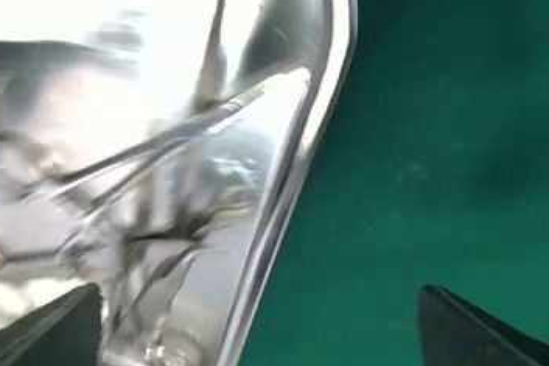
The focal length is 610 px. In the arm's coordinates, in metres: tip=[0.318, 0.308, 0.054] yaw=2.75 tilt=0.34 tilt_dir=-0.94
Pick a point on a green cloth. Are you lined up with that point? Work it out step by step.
Green cloth: at (537, 144)
Spot straight below the gripper: (302, 197)
Gap right in the image ≈ 0.059 m
Gap up in the image ≈ 0.029 m
Image right, in the arm's axes = (cos(yaw), sin(yaw)) = (cos(2.75), sin(2.75)) = (-0.924, 0.382)
Image up, in the arm's axes = (-sin(yaw), cos(yaw)) = (-0.382, -0.924)
Move = gap right · image right + gap up · image up = 0.059 · (-0.924, 0.382) + 0.029 · (-0.382, -0.924) = (-0.066, -0.004) m
Target = tip + move = (0.318, 0.308) + (-0.066, -0.004) = (0.252, 0.304) m
Length of the move = √((-0.066)² + (-0.004)²) = 0.066 m
Lined up (within 0.02 m)? 0.066 ≥ 0.02, so no
